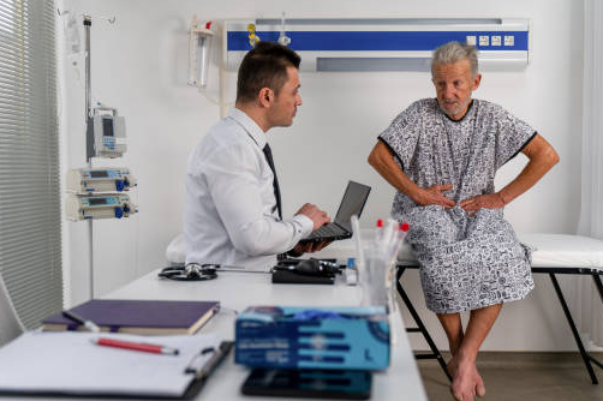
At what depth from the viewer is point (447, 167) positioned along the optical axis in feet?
8.28

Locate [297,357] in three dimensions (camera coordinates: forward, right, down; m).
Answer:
(0.75, -0.01, 0.20)

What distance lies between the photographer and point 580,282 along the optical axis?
10.1 feet

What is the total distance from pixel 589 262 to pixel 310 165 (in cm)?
145

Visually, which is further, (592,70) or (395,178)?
(592,70)

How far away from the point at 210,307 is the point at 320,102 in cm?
228

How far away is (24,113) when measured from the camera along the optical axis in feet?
9.49

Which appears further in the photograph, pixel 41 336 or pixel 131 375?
pixel 41 336

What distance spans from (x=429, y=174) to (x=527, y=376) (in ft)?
4.24

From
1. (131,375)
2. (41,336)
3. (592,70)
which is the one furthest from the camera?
(592,70)

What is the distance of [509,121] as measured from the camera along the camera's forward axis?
2495 mm

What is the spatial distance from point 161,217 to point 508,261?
1864 millimetres

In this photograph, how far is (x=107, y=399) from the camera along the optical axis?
0.71 meters

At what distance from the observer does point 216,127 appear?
184 cm

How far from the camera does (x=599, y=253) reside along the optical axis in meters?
2.43

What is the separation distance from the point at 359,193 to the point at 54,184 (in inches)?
71.0

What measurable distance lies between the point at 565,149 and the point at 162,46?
2.20 m

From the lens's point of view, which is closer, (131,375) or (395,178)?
(131,375)

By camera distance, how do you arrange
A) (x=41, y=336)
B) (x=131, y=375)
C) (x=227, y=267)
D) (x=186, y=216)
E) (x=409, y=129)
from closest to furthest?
(x=131, y=375) → (x=41, y=336) → (x=227, y=267) → (x=186, y=216) → (x=409, y=129)

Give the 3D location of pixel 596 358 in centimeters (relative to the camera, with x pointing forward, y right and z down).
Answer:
(317, 157, 84)

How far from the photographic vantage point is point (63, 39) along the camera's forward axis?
127 inches

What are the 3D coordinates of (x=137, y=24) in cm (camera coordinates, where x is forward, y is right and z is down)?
(322, -88, -94)

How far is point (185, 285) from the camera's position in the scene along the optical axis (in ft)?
4.43
